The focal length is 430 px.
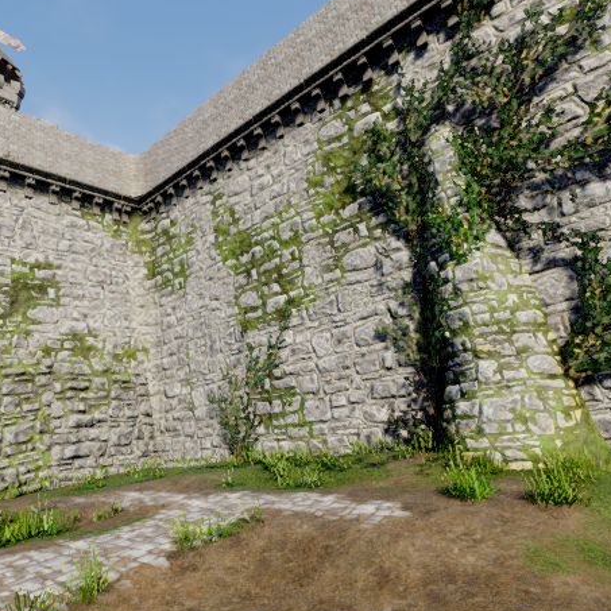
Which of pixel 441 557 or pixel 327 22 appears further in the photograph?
pixel 327 22

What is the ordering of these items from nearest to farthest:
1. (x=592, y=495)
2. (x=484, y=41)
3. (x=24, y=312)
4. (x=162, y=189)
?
(x=592, y=495) → (x=484, y=41) → (x=24, y=312) → (x=162, y=189)

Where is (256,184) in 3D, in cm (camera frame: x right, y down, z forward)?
(-202, -502, 1738)

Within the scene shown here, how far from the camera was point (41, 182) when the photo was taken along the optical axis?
1855 centimetres

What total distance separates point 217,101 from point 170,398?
531 inches

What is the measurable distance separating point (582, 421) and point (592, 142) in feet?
21.5

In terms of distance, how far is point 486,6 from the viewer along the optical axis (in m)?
12.1

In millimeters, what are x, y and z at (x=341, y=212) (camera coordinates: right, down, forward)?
(1224, -3230, 14677)

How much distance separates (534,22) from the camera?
36.0 feet

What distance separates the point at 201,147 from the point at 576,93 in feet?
47.2

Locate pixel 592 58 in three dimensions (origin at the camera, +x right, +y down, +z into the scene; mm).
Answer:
(7060, -6106, 10486)

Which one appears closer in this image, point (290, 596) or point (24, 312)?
point (290, 596)

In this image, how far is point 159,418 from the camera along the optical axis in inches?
781

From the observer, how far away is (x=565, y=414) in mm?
9738

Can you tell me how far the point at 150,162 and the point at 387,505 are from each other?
19942 mm

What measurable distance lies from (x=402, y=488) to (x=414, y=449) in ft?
10.5

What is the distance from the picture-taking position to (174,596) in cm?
615

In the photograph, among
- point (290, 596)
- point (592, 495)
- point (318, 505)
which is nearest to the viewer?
point (290, 596)

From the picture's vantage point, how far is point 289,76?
635 inches

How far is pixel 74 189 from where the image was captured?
19.5m

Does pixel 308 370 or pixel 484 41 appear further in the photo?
pixel 308 370

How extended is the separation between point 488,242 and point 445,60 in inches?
241

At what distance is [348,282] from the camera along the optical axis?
14.3m
